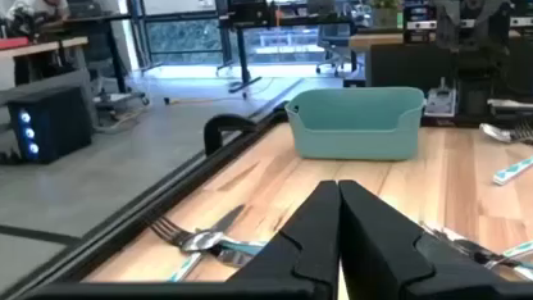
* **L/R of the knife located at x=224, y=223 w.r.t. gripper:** left
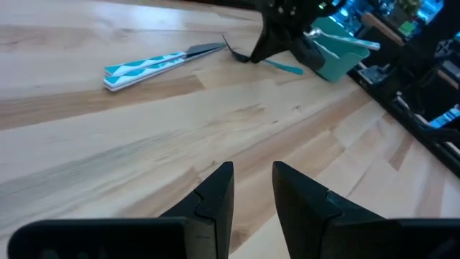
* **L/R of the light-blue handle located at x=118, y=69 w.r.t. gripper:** left
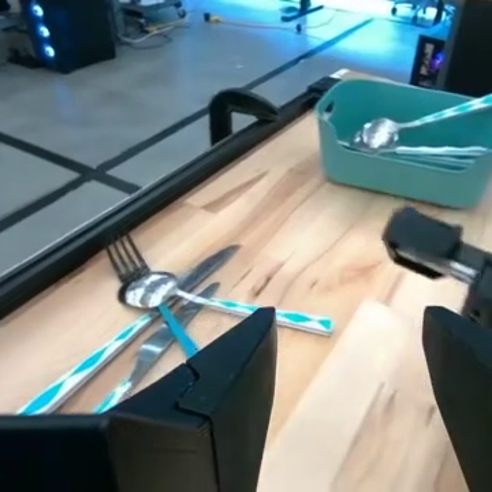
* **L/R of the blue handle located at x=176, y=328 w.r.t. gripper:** left
